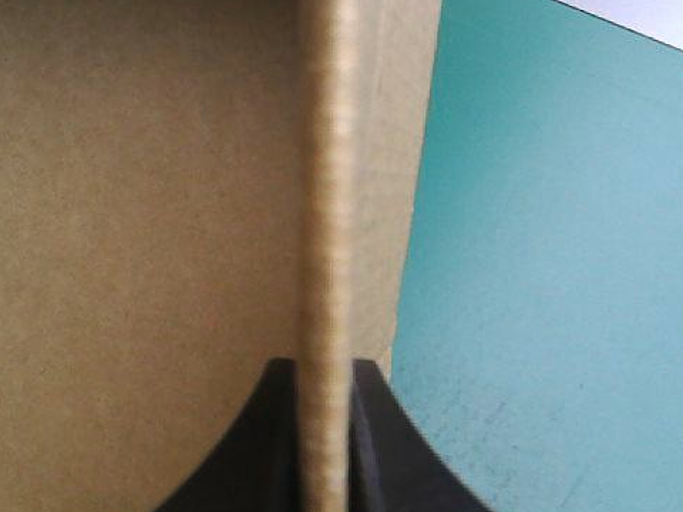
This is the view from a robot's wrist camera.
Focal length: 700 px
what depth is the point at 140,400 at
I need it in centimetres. 16.9 centimetres
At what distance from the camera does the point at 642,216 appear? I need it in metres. 0.409 metres
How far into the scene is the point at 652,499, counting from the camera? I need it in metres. 0.336 metres
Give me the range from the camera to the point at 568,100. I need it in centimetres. 45.4 centimetres
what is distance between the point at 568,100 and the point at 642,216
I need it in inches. 3.7 inches
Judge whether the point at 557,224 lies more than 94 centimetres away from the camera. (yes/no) no
